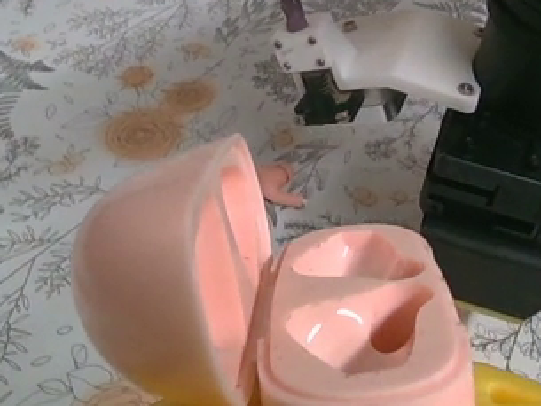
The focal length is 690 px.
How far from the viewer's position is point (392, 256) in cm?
8.8

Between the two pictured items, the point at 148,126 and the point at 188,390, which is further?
the point at 148,126

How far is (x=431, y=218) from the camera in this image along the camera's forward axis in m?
0.25

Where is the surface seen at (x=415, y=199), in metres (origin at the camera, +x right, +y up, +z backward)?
(0.077, 0.002, -0.361)

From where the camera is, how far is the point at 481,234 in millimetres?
247

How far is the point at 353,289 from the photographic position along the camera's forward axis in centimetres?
7.6

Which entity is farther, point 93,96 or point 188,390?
point 93,96

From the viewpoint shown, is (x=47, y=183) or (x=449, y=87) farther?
(x=47, y=183)

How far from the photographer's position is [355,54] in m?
0.26

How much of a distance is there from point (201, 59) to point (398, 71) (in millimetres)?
229

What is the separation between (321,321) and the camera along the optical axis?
73mm

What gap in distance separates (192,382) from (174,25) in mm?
438

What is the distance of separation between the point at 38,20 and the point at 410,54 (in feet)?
1.04

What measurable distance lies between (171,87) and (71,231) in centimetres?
12.1

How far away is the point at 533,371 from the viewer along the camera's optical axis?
289mm

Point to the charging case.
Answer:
(364, 374)

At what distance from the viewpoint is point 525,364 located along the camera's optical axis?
11.47 inches

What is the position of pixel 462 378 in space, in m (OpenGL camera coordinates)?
(0.017, -0.015, -0.060)
